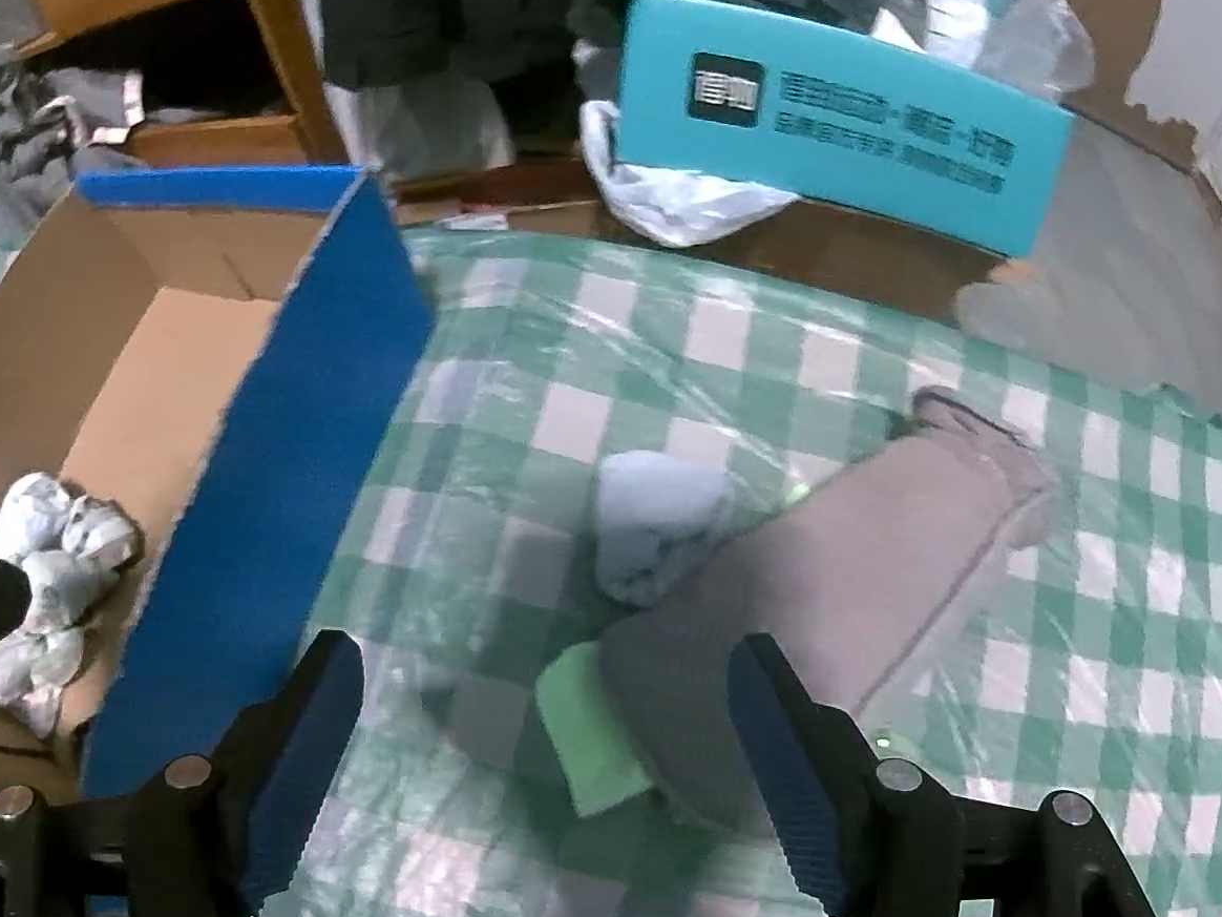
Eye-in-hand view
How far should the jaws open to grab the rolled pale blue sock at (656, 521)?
5.4 centimeters
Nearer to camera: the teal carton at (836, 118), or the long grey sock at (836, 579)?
the long grey sock
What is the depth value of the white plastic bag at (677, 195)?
44.3 centimeters
